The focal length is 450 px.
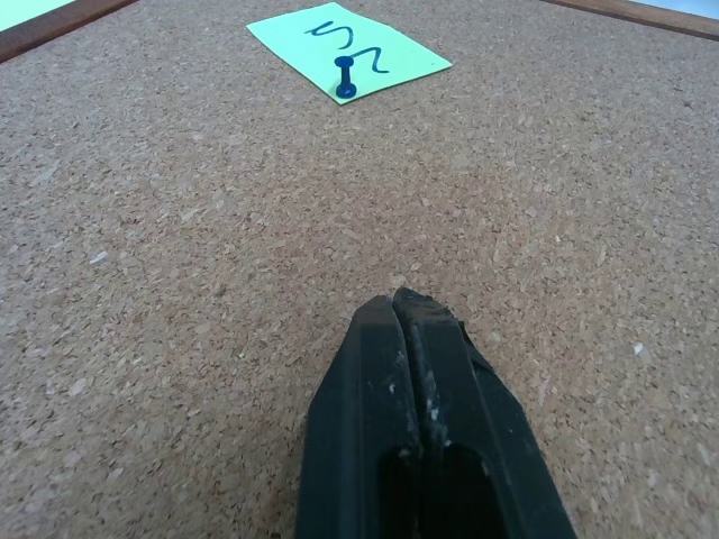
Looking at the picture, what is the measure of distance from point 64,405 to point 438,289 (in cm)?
8.7

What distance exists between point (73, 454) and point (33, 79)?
0.15m

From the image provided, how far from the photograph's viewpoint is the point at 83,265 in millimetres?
114

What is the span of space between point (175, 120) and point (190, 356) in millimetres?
92

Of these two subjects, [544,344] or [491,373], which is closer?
[491,373]

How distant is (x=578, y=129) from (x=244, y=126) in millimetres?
116

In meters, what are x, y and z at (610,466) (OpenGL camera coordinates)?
(0.050, -0.038, -0.087)

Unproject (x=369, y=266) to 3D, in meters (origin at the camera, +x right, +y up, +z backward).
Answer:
(0.003, 0.002, -0.116)

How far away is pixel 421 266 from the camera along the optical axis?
0.382 ft

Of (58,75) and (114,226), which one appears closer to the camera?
(114,226)

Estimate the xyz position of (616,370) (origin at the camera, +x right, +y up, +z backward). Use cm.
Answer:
(5.8, -2.2, -10.0)

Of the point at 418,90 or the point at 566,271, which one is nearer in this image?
the point at 566,271

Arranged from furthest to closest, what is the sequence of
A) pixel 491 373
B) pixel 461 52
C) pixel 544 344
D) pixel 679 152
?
pixel 461 52 → pixel 679 152 → pixel 544 344 → pixel 491 373

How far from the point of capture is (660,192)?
0.449 ft

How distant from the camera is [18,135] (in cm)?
14.5

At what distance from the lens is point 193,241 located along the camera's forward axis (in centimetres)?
11.9

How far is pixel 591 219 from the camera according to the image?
12.9 cm

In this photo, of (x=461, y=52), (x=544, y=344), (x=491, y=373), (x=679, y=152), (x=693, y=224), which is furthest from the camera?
(x=461, y=52)

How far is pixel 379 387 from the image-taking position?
6.6 centimetres

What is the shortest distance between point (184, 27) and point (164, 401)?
0.569 feet

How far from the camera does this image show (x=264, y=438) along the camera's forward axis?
8.9 centimetres

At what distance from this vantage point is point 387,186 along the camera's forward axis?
0.441 feet

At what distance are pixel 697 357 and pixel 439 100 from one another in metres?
0.12
